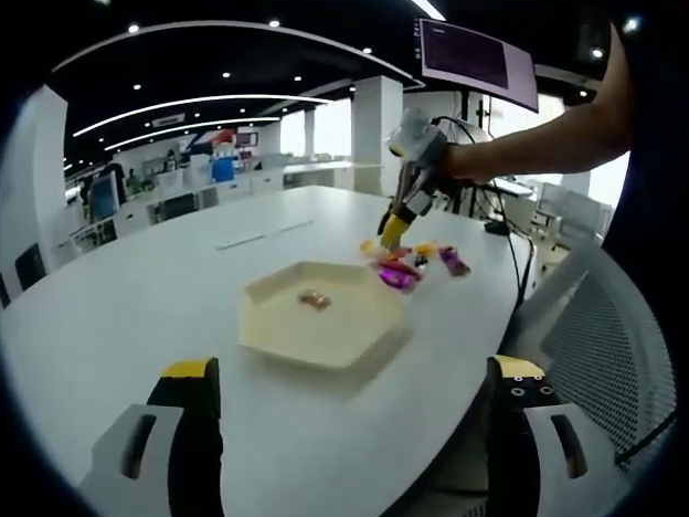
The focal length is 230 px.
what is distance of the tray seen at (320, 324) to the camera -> 11.4 in from the camera.
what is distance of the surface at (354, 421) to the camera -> 6.8 in from the camera.
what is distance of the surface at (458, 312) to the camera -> 12.1 in from the camera.
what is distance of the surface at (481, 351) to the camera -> 9.3 in from the camera.
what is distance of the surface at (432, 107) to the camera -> 158.8 in from the camera.
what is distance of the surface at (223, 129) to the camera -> 212.7 in from the camera.
